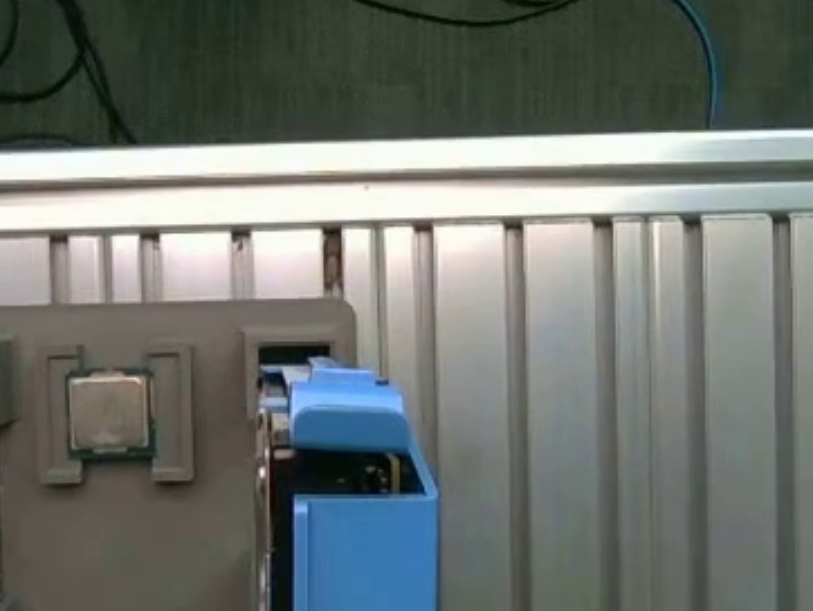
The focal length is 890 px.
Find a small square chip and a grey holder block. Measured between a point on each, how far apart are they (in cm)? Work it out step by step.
Small square chip: pixel (108, 403), depth ≈ 37.2 cm
Grey holder block: pixel (169, 358), depth ≈ 37.6 cm
Gap across the image ≈ 3.1 cm
Depth gap = 37.6 - 37.2 = 0.4 cm
Straight-line distance = √(gap across the image² + depth gap²) = √(3.1² + 0.4²) = 3.1 cm
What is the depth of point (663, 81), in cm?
123.9
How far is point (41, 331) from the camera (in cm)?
38.1
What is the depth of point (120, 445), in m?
0.37
